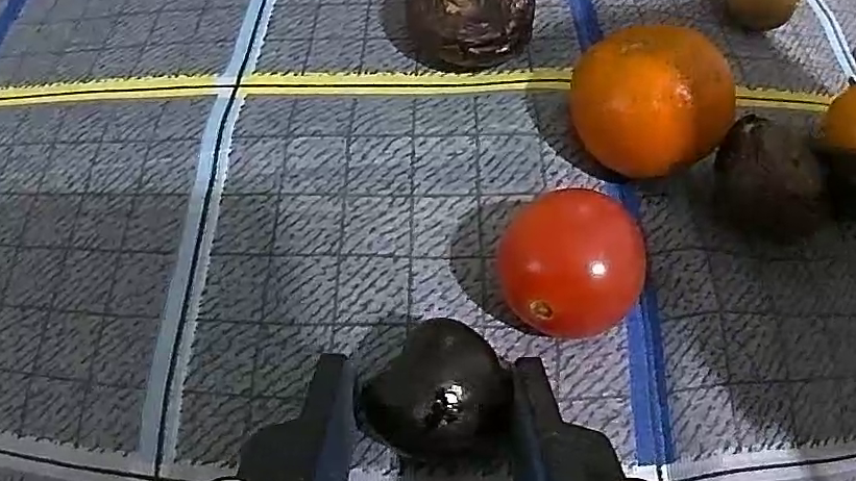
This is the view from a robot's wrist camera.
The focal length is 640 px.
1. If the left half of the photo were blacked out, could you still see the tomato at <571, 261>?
yes
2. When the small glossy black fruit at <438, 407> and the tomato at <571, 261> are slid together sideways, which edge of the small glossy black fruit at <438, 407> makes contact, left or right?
right
